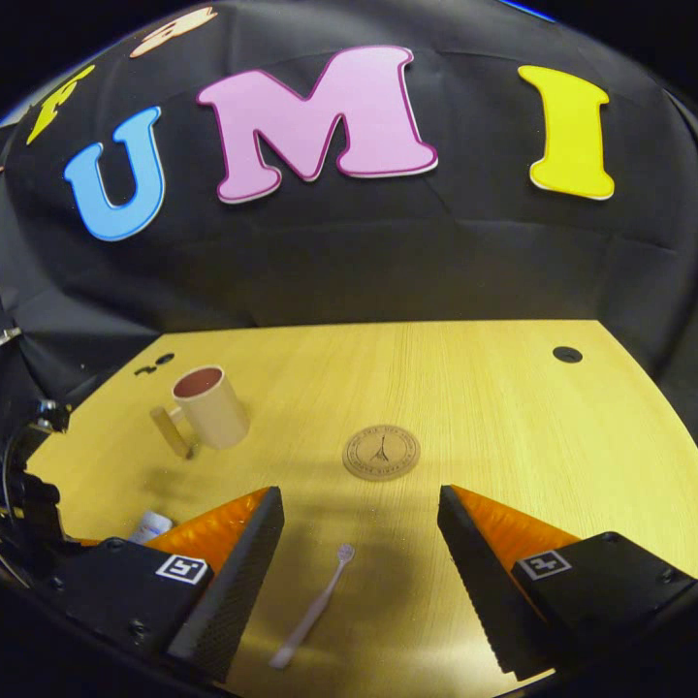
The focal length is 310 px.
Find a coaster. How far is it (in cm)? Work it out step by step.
Position in the image: (381, 452)
Edges: (342, 453), (419, 453)
Size in the image = 419 - 342 = 77 px
Real size ~ 8.7 cm
Distance from the camera = focal length * real size / size in the image = 310 * 8.7 / 77 = 35.0 cm
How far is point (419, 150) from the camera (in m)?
0.36
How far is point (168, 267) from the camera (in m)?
0.58
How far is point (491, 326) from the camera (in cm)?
55.0
